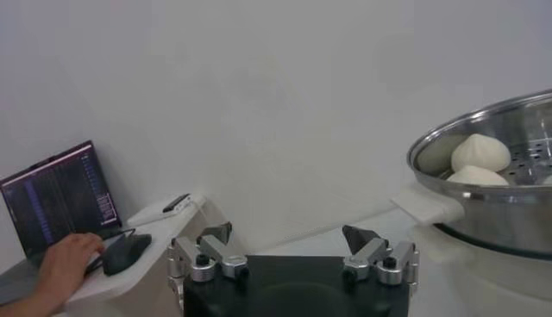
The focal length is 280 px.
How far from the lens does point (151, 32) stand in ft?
2.211

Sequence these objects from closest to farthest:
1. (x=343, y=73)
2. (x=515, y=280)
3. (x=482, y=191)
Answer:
(x=482, y=191), (x=515, y=280), (x=343, y=73)

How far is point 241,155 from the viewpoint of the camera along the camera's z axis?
2.372ft

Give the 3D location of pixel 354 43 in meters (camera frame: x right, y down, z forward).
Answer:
(0.167, -0.253, 0.615)

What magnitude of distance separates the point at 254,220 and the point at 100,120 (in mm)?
491

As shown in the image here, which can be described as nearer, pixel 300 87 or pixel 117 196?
pixel 300 87

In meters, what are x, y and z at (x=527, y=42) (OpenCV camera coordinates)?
(0.489, -0.229, 0.550)

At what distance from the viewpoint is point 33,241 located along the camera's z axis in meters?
0.833

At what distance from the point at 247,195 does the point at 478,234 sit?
542mm

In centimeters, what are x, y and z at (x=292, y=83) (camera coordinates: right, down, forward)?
(3.6, -17.6, 65.8)

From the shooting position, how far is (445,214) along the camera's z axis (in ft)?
0.973

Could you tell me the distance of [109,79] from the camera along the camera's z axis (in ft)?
2.364

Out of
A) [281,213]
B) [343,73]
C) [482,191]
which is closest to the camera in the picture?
[482,191]

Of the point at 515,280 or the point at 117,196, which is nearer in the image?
the point at 515,280

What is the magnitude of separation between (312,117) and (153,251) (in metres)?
0.440

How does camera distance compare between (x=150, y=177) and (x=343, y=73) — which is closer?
(x=343, y=73)

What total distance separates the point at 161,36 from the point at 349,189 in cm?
58.8

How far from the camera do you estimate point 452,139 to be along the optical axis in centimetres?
44.4

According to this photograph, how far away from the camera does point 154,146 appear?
750mm

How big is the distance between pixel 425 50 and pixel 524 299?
0.487m

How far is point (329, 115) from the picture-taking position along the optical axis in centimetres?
66.6

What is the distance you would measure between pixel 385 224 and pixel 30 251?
1.013 meters

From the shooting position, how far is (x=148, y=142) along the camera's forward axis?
750mm
